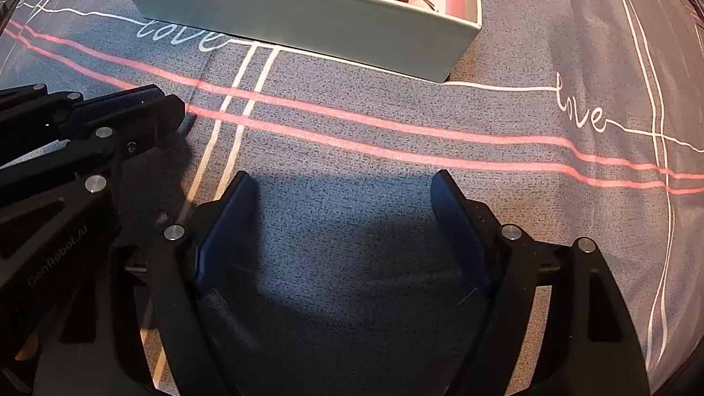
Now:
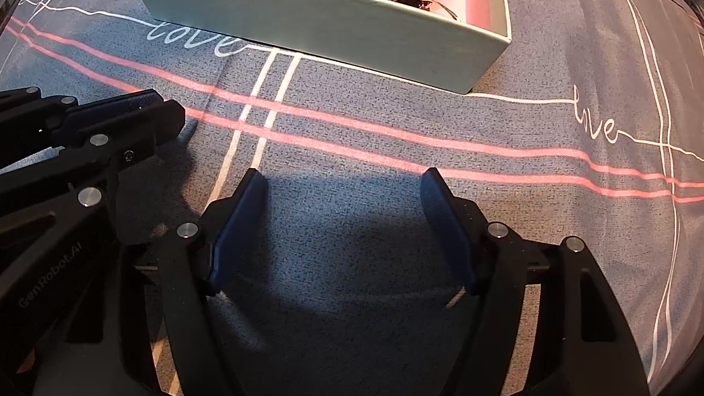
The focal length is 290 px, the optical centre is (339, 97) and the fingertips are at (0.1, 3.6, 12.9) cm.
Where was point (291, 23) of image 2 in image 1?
[270, 18]
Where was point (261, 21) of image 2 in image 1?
[241, 16]
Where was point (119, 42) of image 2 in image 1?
[110, 41]
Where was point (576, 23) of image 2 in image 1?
[561, 11]
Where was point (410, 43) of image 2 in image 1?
[380, 33]
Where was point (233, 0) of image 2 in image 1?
out of view
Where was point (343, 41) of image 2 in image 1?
[319, 33]
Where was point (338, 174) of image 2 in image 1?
[313, 160]
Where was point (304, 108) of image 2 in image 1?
[281, 97]
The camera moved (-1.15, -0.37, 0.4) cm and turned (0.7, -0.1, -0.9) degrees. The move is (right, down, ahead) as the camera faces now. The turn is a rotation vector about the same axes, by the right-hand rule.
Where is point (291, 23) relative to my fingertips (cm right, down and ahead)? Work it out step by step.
Same point in image 1: (270, 18)
Lens distortion: too large to triangulate
Estimated depth ≈ 13.2 cm
Right of the camera ≈ -2.3 cm
Down from the camera ≈ -3.5 cm
From the fingertips = (right, down, depth) − fingertips = (-2.3, -3.5, 13.2) − (0.1, 3.6, 12.9) = (-2.4, -7.1, 0.3) cm
Between the fingers? no
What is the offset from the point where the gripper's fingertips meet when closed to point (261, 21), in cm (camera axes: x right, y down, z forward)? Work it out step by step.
Same point in image 1: (241, 16)
Lens distortion: too large to triangulate
Estimated depth ≈ 13.6 cm
Right of the camera ≈ -3.9 cm
Down from the camera ≈ -3.7 cm
From the fingertips = (right, down, depth) − fingertips = (-3.9, -3.7, 13.6) − (0.1, 3.6, 12.9) = (-4.0, -7.3, 0.7) cm
Between the fingers? no
